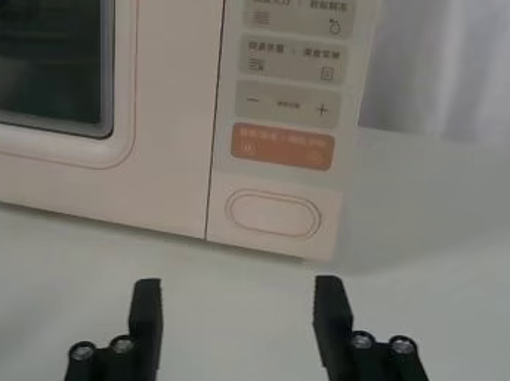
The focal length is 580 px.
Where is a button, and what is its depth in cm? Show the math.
Position in the image: (272, 213)
Endpoints: (226, 205), (319, 222)
Apparent span = sqrt((319 - 226)^2 + (222 - 205)^2) = 95 px
Actual span: about 5.7 cm
Depth = focal length * actual span / apparent span = 580 * 5.7 / 95 = 34.8 cm
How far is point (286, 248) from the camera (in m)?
0.362
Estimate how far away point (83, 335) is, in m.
0.310
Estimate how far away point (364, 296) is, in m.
0.356
